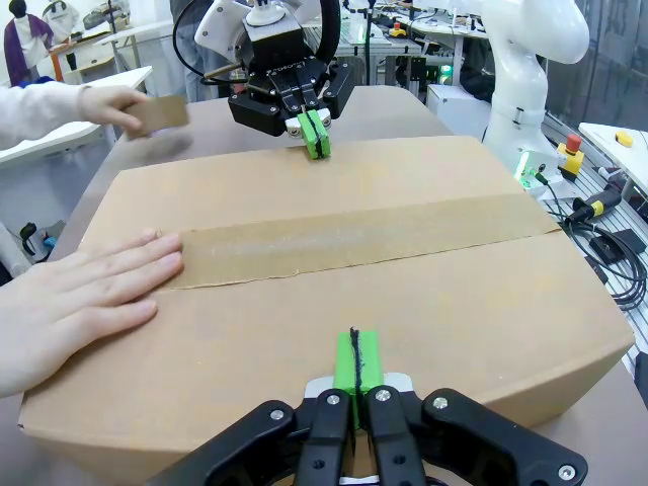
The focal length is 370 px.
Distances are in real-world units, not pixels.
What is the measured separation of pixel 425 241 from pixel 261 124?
18.4 cm

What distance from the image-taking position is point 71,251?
380mm

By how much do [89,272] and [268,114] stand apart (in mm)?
193

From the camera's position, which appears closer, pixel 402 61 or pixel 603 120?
pixel 402 61

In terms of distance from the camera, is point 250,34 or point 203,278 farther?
point 250,34

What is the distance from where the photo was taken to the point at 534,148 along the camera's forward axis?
635mm

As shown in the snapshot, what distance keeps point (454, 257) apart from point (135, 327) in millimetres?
172

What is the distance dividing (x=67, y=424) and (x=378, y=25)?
2.54 metres

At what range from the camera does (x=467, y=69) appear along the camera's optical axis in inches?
77.66

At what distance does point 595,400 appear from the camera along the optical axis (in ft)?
0.74

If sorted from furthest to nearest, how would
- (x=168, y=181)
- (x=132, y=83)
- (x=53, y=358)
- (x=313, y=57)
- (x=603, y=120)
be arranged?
(x=603, y=120) → (x=132, y=83) → (x=313, y=57) → (x=168, y=181) → (x=53, y=358)

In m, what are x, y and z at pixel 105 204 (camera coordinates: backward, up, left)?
(-0.262, 0.035, 0.176)

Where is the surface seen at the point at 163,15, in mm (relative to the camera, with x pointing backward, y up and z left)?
(-2658, 2120, 1449)

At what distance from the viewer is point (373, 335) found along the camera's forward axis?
0.446 ft

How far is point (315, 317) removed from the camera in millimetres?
168

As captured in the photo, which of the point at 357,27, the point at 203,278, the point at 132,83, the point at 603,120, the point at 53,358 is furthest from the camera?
the point at 603,120

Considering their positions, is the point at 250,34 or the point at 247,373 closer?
the point at 247,373

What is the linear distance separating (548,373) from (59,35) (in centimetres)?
461.3

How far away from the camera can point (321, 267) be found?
19.3cm

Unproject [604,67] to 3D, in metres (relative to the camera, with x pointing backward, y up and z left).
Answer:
(-2.263, 1.606, -2.520)

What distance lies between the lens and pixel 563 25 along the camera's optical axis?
1.372ft

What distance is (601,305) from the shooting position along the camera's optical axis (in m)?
0.16

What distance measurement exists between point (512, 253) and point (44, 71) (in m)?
4.69
